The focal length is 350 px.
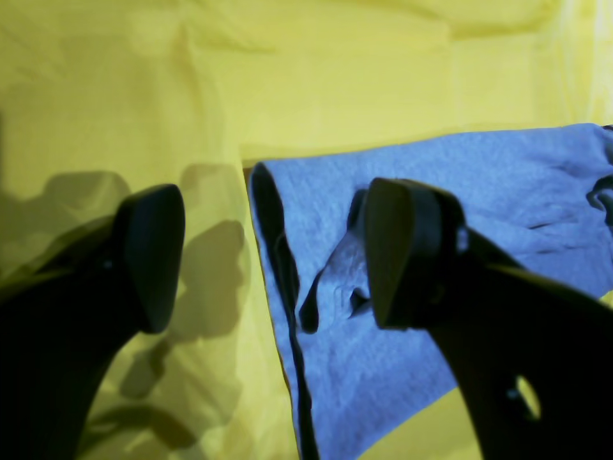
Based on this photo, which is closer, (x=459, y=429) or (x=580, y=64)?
(x=459, y=429)

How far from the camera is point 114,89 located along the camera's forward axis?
162mm

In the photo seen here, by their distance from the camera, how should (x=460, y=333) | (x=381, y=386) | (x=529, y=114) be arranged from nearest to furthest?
(x=460, y=333) → (x=381, y=386) → (x=529, y=114)

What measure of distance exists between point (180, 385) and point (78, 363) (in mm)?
114

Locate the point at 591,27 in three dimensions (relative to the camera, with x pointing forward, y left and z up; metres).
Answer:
(0.456, -0.356, 0.254)

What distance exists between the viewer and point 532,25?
1.222ft

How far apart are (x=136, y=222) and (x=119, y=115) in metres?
0.12

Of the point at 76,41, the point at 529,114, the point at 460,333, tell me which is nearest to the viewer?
the point at 460,333

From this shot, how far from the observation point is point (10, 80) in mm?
141

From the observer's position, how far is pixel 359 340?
22.3cm

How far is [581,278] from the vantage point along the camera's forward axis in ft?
1.29

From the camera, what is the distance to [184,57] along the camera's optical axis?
180 millimetres

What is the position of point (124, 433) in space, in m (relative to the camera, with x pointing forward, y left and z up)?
(0.152, 0.084, -0.094)

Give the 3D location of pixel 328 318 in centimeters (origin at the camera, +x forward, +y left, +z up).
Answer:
(19.4, -1.2, -4.9)

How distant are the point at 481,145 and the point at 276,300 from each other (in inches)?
9.08

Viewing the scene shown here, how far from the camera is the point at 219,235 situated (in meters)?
0.18

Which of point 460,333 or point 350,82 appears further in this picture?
point 350,82

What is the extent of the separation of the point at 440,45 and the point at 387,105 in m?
0.09

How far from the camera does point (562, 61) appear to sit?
1.334ft

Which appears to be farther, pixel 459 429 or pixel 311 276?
pixel 459 429

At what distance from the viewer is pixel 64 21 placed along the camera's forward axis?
154mm

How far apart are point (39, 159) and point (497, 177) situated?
332 mm

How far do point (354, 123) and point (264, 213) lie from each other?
94 millimetres
